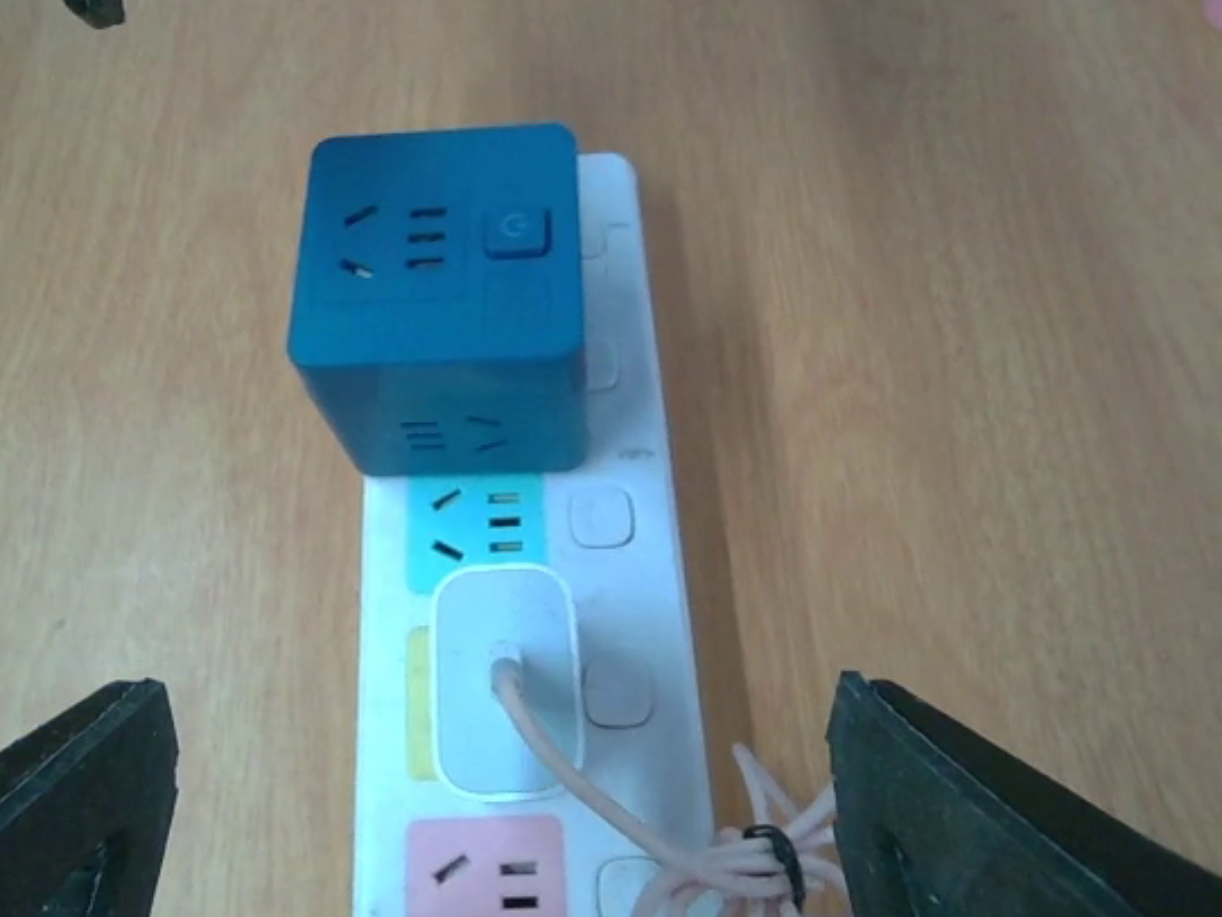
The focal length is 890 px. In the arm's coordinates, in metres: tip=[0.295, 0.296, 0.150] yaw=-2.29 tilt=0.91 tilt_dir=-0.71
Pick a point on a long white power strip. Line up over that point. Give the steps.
Long white power strip: pixel (511, 875)
Spot straight below the gripper: (501, 778)
Gap right in the picture ≈ 0.002 m
Gap up in the picture ≈ -0.016 m
Picture right, in the arm's axes = (cos(yaw), sin(yaw)) = (cos(-2.29), sin(-2.29)) = (-0.659, -0.752)
Picture up, in the arm's axes = (-sin(yaw), cos(yaw)) = (0.752, -0.659)
Move = gap right × picture right + gap up × picture up = 0.002 × (-0.659, -0.752) + (-0.016) × (0.752, -0.659) = (-0.013, 0.009) m
Target = tip + move = (0.295, 0.296) + (-0.013, 0.009) = (0.282, 0.305) m
Distance to move = √((-0.013)² + 0.009²) = 0.016 m
Lined up to begin with (within 0.02 m)? 0.016 < 0.02, so yes
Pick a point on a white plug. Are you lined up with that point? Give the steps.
White plug: pixel (495, 613)
Spot straight below the gripper: (501, 778)
Gap right in the picture ≈ 0.000 m
Gap up in the picture ≈ 0.029 m
Picture right, in the arm's axes = (cos(yaw), sin(yaw)) = (cos(-2.29), sin(-2.29)) = (-0.659, -0.752)
Picture up, in the arm's axes = (-sin(yaw), cos(yaw)) = (0.752, -0.659)
Move = gap right × picture right + gap up × picture up = 0.000 × (-0.659, -0.752) + 0.029 × (0.752, -0.659) = (0.022, -0.019) m
Target = tip + move = (0.295, 0.296) + (0.022, -0.019) = (0.317, 0.277) m
Distance to move = √(0.022² + (-0.019)²) = 0.029 m
Lined up (within 0.02 m)? 0.029 ≥ 0.02, so no
